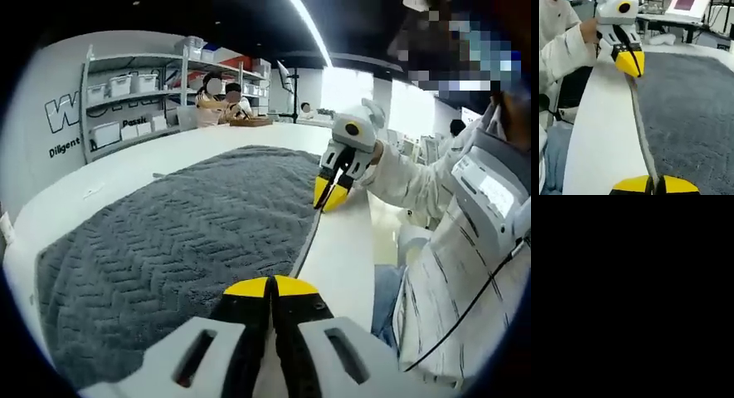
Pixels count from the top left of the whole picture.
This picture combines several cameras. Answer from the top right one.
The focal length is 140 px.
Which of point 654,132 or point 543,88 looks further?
point 543,88

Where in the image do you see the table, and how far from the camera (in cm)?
(599, 138), 15.9 cm

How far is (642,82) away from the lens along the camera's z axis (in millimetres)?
266

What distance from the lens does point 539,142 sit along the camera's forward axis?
25.6 centimetres

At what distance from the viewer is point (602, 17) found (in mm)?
226

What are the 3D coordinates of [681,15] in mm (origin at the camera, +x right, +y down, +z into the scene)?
(221, -432, 636)

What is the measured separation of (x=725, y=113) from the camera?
19.8cm

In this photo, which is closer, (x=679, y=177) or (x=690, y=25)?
(x=679, y=177)

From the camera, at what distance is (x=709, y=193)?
0.312 feet

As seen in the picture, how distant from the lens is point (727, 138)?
15.2 centimetres

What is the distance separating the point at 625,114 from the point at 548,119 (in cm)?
41.1

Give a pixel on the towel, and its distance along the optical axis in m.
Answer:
[725, 124], 0.175 m

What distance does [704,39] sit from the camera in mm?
2133

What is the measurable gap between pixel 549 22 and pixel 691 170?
838mm

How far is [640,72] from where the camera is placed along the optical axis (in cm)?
24.4

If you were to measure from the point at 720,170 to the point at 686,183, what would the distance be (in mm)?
60

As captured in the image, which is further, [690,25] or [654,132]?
[690,25]

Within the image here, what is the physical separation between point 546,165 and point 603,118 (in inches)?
8.37

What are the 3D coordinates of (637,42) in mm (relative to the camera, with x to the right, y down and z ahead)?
(0, -108, 266)
